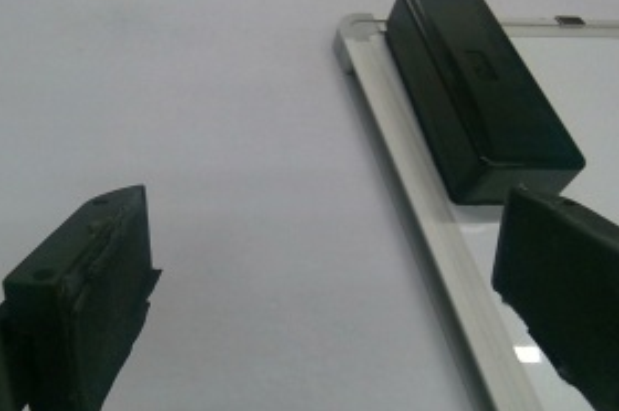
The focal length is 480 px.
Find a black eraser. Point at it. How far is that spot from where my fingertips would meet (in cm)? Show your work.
Where the fingertips would meet: pixel (317, 216), depth ~ 11.2 cm
Black eraser: pixel (500, 142), depth ~ 19.5 cm
Ahead = object depth - fingertip depth = 19.5 - 11.2 = 8.3 cm
Right of the fingertips ~ 8.3 cm
Down from the fingertips ~ -2.9 cm
Distance = sqrt(ahead**2 + right**2 + down**2) = sqrt(8.3**2 + 8.3**2 + (-2.9)**2) = 12.1 cm
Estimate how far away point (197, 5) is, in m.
0.286
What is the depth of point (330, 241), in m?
0.198
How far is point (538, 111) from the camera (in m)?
0.209
